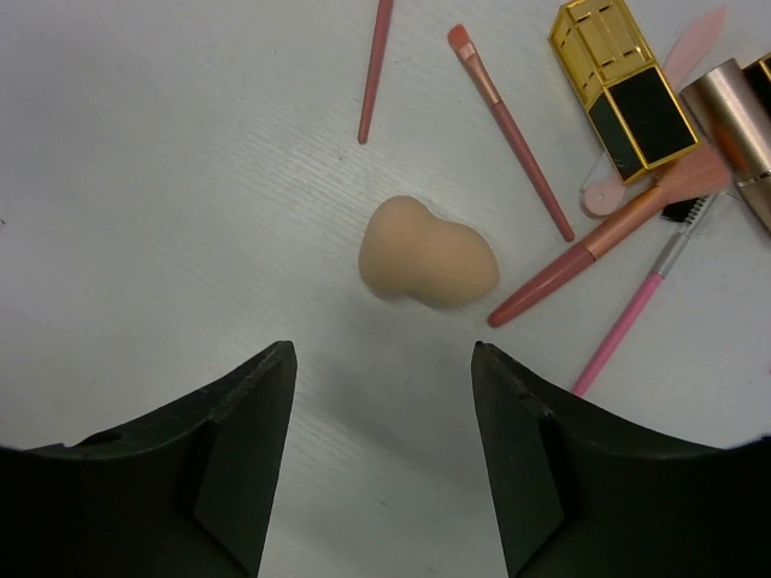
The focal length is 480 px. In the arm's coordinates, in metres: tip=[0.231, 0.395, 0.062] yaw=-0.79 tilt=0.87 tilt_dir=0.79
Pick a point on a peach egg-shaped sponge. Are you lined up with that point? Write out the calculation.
Peach egg-shaped sponge: at (431, 259)
Going straight down, the gripper lands at: (385, 337)
Offset right in the picture ≈ 0.018 m
Offset up in the picture ≈ 0.031 m
Picture right, in the arm's axes = (cos(yaw), sin(yaw)) = (cos(-0.79), sin(-0.79)) = (0.704, -0.710)
Picture up, in the arm's axes = (-sin(yaw), cos(yaw)) = (0.710, 0.704)
Move = offset right × picture right + offset up × picture up = 0.018 × (0.704, -0.710) + 0.031 × (0.710, 0.704) = (0.035, 0.009) m
Goal = tip + move = (0.231, 0.395) + (0.035, 0.009) = (0.266, 0.404) m
Distance to move = √(0.035² + 0.009²) = 0.036 m
Lined up (within 0.02 m)? 0.036 ≥ 0.02, so no
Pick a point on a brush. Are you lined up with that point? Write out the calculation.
Brush: at (459, 39)
Going straight down, the gripper lands at: (385, 337)
Offset right in the picture ≈ 0.033 m
Offset up in the picture ≈ 0.128 m
Picture right, in the arm's axes = (cos(yaw), sin(yaw)) = (cos(-0.79), sin(-0.79)) = (0.704, -0.710)
Picture up, in the arm's axes = (-sin(yaw), cos(yaw)) = (0.710, 0.704)
Move = offset right × picture right + offset up × picture up = 0.033 × (0.704, -0.710) + 0.128 × (0.710, 0.704) = (0.114, 0.067) m
Goal = tip + move = (0.231, 0.395) + (0.114, 0.067) = (0.345, 0.462) m
Distance to move = √(0.114² + 0.067²) = 0.132 m
Lined up (within 0.02 m)? 0.132 ≥ 0.02, so no
